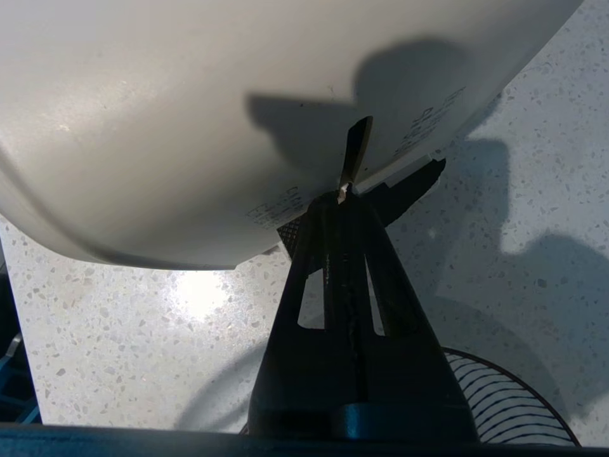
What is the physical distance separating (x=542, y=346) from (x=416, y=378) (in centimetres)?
18.7

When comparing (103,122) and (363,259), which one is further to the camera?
(363,259)

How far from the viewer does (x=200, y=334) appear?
219mm

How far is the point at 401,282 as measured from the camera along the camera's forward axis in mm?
93

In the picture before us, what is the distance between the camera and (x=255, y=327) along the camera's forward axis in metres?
0.220

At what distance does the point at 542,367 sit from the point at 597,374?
0.031m

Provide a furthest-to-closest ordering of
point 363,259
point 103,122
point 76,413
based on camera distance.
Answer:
point 76,413 → point 363,259 → point 103,122

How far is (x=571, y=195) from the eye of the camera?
22.3 cm

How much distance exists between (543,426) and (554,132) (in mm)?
155

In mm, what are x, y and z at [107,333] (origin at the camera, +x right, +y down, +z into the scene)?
(-107, 57, 219)

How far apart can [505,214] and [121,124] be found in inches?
8.27

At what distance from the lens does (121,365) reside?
0.718ft

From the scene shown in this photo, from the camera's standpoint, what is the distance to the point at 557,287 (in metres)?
0.221

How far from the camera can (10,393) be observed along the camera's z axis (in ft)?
2.626

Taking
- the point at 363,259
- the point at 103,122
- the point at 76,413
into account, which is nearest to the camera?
the point at 103,122

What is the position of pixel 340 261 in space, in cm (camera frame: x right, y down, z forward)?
(0.9, 0.8, 9.7)

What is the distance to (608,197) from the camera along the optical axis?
0.732 feet

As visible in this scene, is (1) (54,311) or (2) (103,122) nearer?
(2) (103,122)

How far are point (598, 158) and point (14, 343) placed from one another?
102.4cm

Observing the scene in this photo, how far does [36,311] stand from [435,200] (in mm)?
228

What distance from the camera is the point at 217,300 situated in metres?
0.220

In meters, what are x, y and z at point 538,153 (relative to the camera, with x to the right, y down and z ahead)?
(0.129, -0.042, 0.224)
